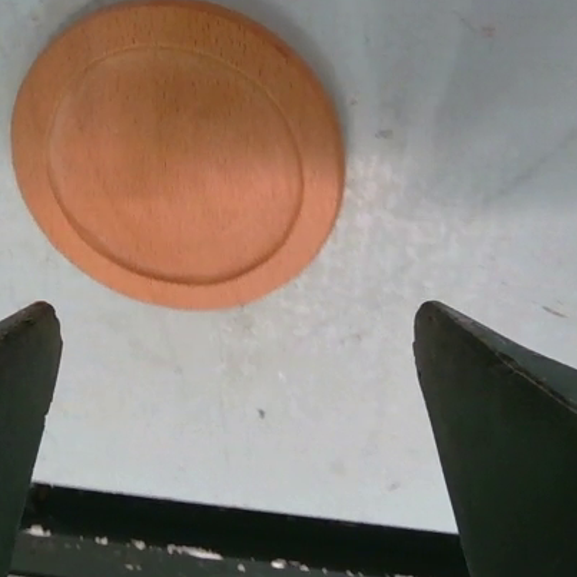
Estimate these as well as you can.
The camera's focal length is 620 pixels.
The width across the free brown coaster at 179,155 works out to 8.9 cm.
From where the picture was taken, the free brown coaster at 179,155 is about 16.3 cm away.
